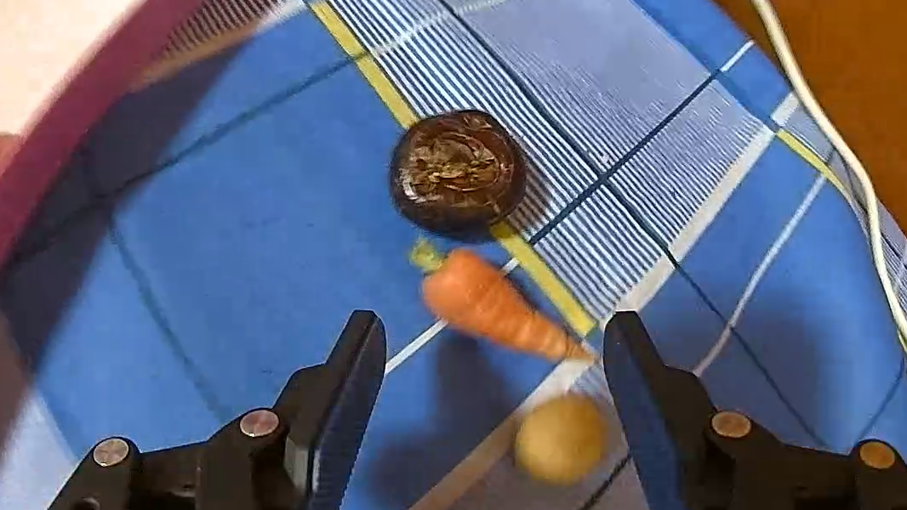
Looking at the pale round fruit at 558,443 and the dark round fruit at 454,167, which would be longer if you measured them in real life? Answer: the dark round fruit
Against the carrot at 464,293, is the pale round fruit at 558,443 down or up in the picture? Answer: down
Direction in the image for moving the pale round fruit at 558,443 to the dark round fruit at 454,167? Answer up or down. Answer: up
